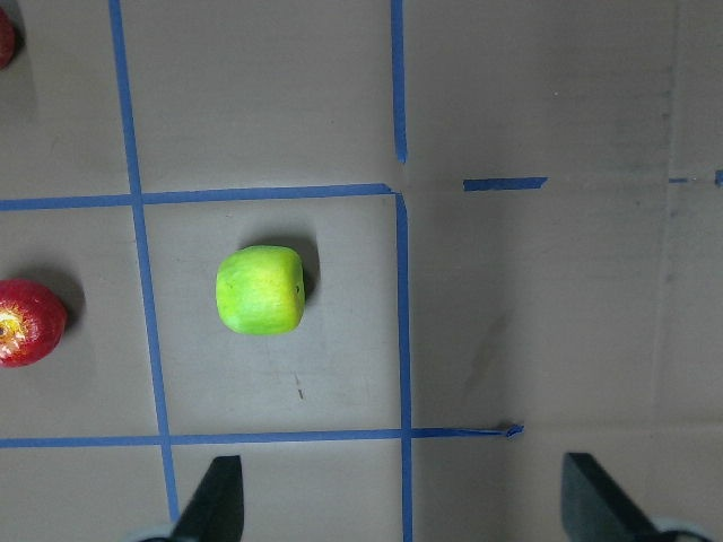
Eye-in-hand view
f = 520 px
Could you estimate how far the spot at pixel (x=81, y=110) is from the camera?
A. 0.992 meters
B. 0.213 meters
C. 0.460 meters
C
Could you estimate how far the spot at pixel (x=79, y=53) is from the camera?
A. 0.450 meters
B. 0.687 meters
A
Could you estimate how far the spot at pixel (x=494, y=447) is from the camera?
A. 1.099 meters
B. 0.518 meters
B
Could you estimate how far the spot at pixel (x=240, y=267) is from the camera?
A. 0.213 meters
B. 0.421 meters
B
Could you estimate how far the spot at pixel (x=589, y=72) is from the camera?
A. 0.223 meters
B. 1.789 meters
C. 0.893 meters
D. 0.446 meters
D
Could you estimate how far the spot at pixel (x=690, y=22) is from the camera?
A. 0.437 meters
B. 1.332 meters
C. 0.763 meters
A
